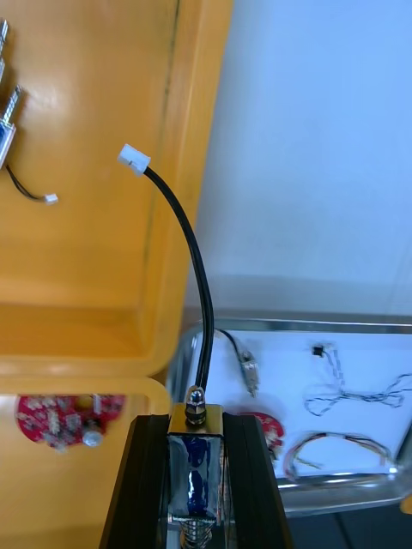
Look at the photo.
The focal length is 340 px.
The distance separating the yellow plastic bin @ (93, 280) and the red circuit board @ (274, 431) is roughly 244 mm.
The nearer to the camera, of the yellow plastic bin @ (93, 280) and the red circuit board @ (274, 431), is the yellow plastic bin.
